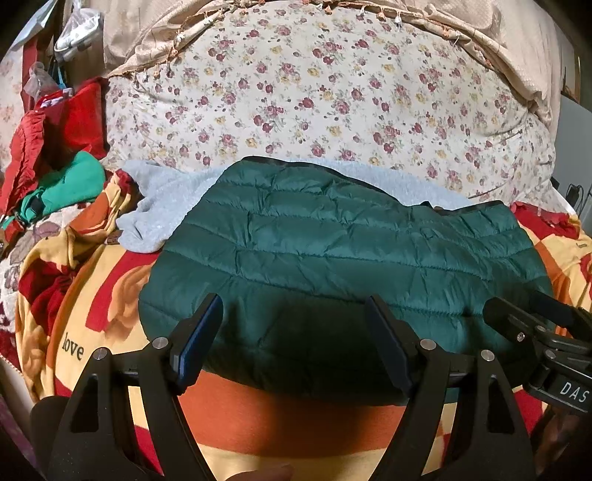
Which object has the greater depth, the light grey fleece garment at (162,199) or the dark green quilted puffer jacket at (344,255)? The light grey fleece garment, it's more distant.
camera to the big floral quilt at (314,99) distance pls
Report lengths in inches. 16.4 in, roughly.
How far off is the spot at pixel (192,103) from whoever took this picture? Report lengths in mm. Somewhere near 457 mm.
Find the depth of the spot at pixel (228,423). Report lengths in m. Maybe 0.139 m.
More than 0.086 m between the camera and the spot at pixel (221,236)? yes
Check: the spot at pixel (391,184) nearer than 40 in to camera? yes
